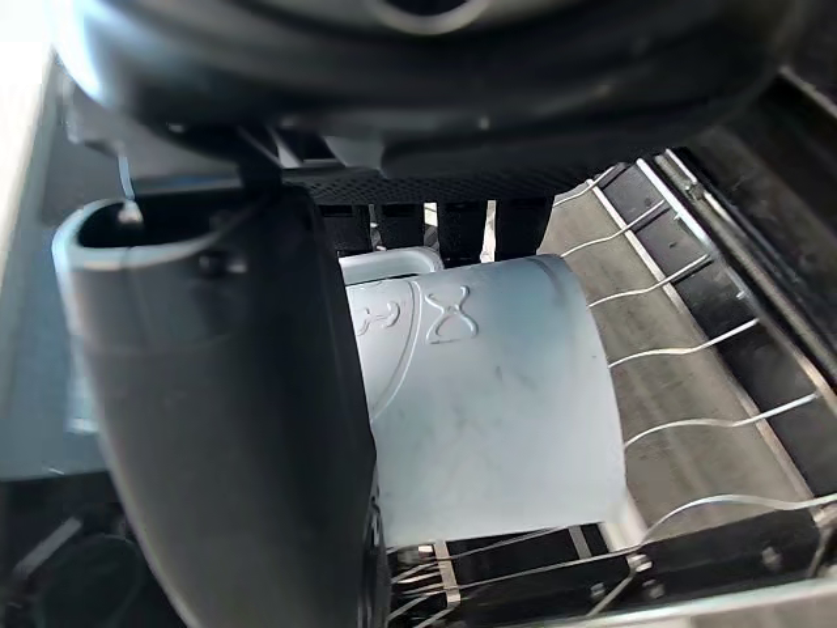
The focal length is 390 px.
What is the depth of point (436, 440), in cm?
8.5
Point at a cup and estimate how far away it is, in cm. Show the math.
Location: (497, 406)
Endpoints: (468, 266), (510, 533)
Apparent size = √((510 − 468)² + (533 − 266)²) = 270 px
Actual size ≈ 6.3 cm
Distance = focal length × actual size ÷ apparent size = 390 × 6.3 ÷ 270 = 9.1 cm
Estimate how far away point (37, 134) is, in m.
0.315
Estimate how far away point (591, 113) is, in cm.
5.2
